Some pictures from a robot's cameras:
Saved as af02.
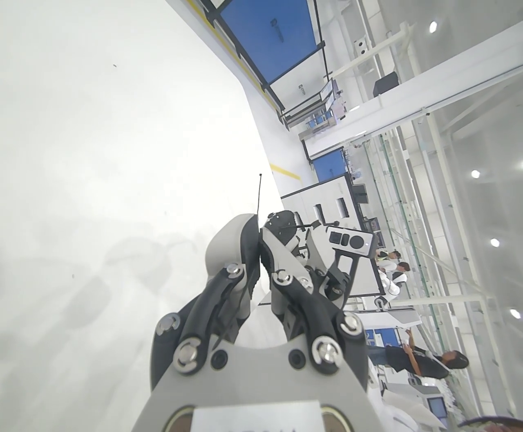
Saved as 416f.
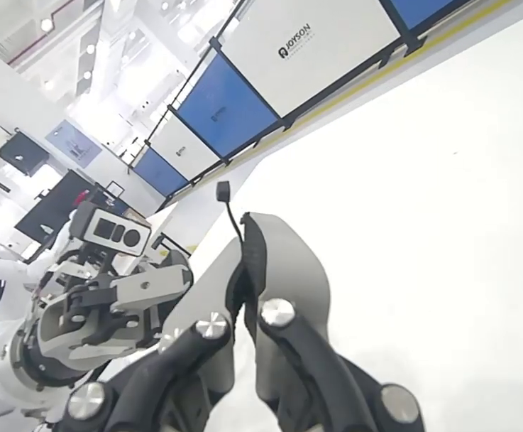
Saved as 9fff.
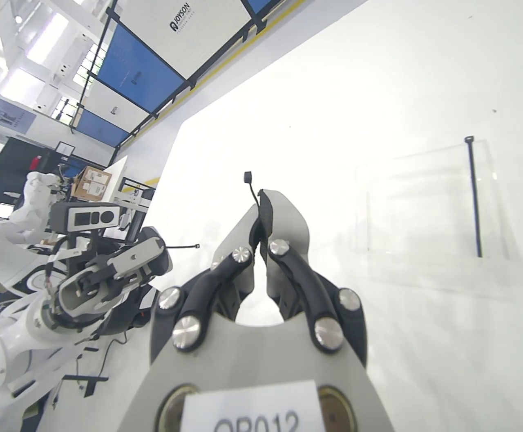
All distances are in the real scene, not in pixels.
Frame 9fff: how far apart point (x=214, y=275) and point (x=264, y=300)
0.22 m
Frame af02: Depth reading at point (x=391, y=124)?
2.52 m
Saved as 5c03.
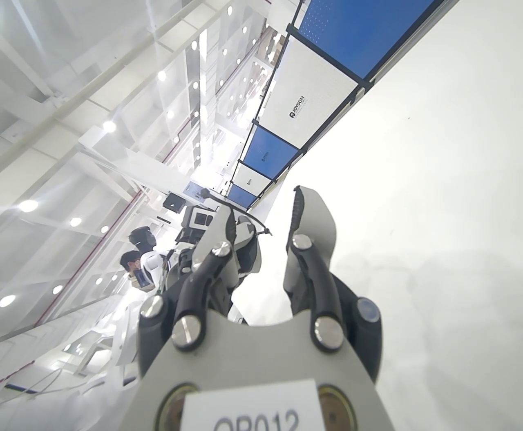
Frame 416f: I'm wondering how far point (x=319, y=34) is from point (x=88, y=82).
4.19 m
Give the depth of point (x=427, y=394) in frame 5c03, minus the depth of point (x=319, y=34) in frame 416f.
-2.09 m
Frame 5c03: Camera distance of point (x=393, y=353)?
0.14 m
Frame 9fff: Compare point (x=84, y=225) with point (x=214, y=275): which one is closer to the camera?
Point (x=214, y=275)
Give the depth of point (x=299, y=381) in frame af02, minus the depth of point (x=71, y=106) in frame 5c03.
-2.52 m
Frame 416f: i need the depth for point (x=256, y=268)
0.11 m
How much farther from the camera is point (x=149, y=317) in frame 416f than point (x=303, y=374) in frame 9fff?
0.17 m
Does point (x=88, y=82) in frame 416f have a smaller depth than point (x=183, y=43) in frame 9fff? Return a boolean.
False
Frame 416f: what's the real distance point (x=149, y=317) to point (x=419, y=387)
0.19 m
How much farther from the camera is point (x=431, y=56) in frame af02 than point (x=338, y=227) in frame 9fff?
2.53 m
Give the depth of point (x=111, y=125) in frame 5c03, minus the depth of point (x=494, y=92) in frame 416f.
2.61 m
